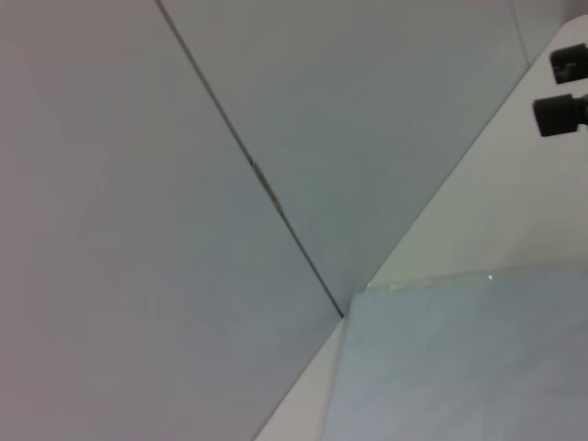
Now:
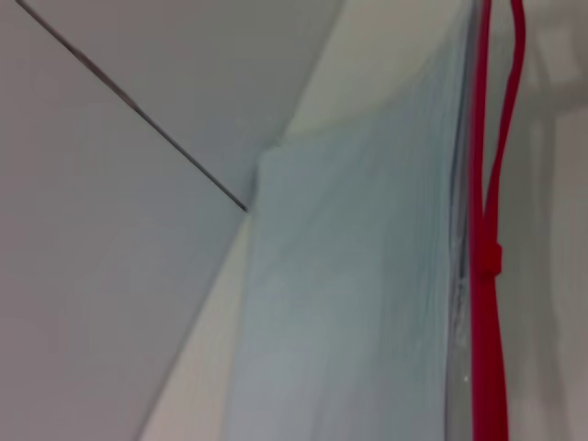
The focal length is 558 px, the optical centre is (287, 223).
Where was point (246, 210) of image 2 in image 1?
[342, 316]
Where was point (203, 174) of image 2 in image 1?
[316, 275]
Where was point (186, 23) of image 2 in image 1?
[333, 152]
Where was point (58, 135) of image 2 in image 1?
[222, 220]
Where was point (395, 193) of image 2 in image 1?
[490, 330]
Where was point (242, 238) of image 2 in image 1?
[335, 339]
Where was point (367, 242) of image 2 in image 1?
[458, 368]
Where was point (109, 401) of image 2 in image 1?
out of view
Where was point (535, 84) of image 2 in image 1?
out of view
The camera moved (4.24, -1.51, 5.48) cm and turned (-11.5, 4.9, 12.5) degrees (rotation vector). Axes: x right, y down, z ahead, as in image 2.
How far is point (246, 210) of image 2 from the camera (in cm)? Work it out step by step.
Match in image 1: (342, 316)
Lens distortion: small
Corrected for the turn = (342, 316) rotated by (11.5, -4.9, -12.5) degrees = (300, 195)
Parallax in x = 300 - 246 = 54 px
Pixels from centre = 300 - 287 = 13 px
Depth = (focal length × move right - pixels from centre × move ahead) / parallax = (558 × 4.24 - 13 × 5.48) / 54 = (2365.92 - 71.24) / 54 = 2294.68 / 54 = 42.5 cm
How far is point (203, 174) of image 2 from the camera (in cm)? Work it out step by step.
Match in image 1: (316, 275)
Lens distortion: small
Corrected for the turn = (316, 275) rotated by (11.5, -4.9, -12.5) degrees = (267, 161)
Parallax in x = 267 - 203 = 64 px
Pixels from centre = 267 - 287 = -20 px
Depth = (focal length × move right - pixels from centre × move ahead) / parallax = (558 × 4.24 - (-20) × 5.48) / 64 = (2365.92 - (-109.6)) / 64 = 2475.52 / 64 = 38.7 cm
